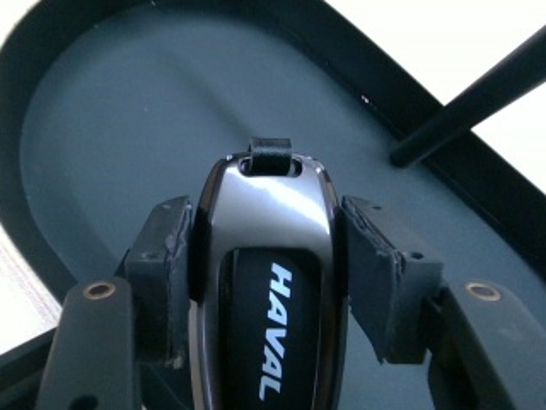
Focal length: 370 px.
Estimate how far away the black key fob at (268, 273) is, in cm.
9.0
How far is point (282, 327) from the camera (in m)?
0.086
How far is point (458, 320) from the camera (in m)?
0.062
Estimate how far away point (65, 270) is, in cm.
15.5
